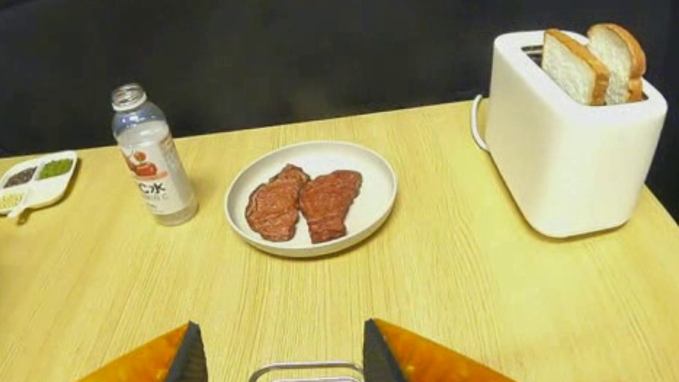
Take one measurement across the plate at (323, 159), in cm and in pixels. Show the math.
True size: about 20.0 cm
Opposite edges: (226, 198), (394, 198)
Apparent size = 394 - 226 = 168 px
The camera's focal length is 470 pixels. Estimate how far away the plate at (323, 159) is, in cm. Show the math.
Depth = focal length * true size / apparent size = 470 * 20.0 / 168 = 56.0 cm
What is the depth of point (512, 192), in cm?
45.4
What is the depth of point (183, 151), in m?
0.731
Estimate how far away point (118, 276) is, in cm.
49.2
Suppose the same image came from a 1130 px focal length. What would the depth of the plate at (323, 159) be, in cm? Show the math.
Depth = focal length * true size / apparent size = 1130 * 20.0 / 168 = 134.5 cm
